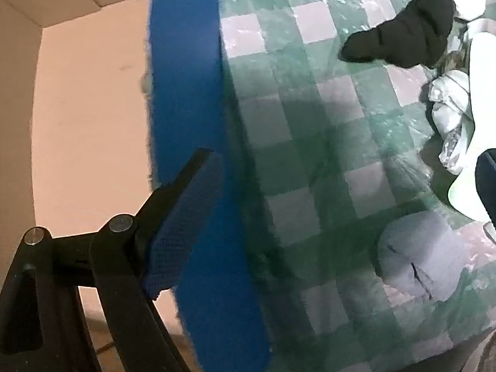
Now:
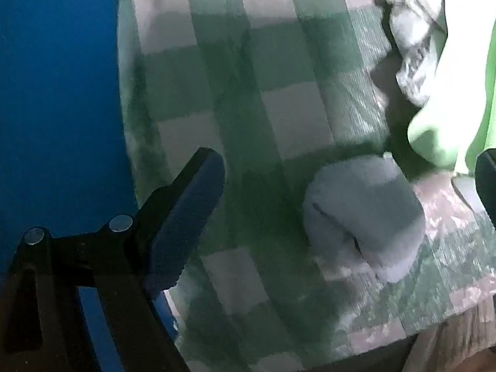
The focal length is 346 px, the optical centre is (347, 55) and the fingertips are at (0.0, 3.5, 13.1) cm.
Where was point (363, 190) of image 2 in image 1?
[419, 233]
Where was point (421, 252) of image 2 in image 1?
[463, 280]
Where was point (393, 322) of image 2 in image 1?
[443, 335]
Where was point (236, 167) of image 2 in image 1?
[327, 226]
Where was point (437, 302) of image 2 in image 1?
[477, 318]
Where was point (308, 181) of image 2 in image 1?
[379, 232]
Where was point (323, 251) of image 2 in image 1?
[392, 280]
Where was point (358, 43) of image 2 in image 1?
[409, 131]
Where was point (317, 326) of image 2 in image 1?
[385, 340]
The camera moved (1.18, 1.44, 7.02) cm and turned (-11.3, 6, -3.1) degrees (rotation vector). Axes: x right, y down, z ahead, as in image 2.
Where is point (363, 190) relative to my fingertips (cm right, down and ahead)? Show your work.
In image 1: (419, 233)
Lens distortion: too large to triangulate
Estimated depth: about 13.3 cm
Right of the camera: about 0.6 cm
Down from the camera: about 5.5 cm
Offset = (right, down, depth) - fingertips = (0.6, 5.5, 13.3) - (0.0, 3.5, 13.1) = (0.6, 2.0, 0.2) cm
Is that point where the fingertips would close? no
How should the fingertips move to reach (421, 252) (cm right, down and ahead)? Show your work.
In image 1: (463, 280)
Lens distortion: too large to triangulate
Estimated depth: about 16.2 cm
Right of the camera: about 4.0 cm
Down from the camera: about 10.6 cm
Offset = (right, down, depth) - fingertips = (4.0, 10.6, 16.2) - (0.0, 3.5, 13.1) = (4.0, 7.1, 3.1) cm
Is that point where the fingertips would close? no
